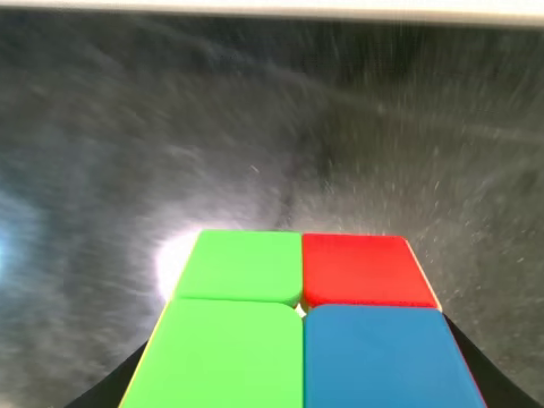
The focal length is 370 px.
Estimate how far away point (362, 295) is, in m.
0.07
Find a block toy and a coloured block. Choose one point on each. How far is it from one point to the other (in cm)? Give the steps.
Block toy: at (231, 356), depth ~ 6.1 cm
Coloured block: at (363, 271), depth ~ 7.8 cm
Gap in the image plane ~ 2.8 cm
Depth gap = 7.8 - 6.1 = 1.7 cm
Distance = sqrt(gap in the image plane**2 + depth gap**2) = sqrt(2.8**2 + 1.7**2) = 3.3 cm
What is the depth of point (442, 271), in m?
0.23
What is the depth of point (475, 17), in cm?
21.0
